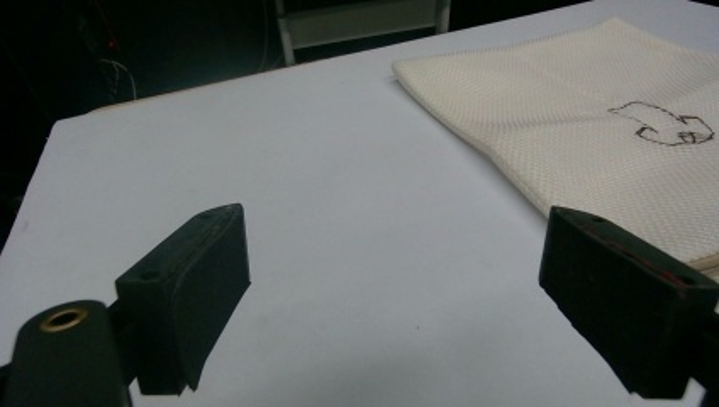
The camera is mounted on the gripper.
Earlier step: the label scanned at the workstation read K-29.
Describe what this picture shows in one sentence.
Dark gripper jaws reach over a white tabletop, with a cream-coloured textured fabric item bearing a black line design lying at the right.

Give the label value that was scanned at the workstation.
K-29

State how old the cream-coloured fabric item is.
I can't tell its age from the photo.

How far away from the viewer does the point at pixel (596, 102) sit in centimetres? Just the number.
31.8

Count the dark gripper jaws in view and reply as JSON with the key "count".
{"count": 2}

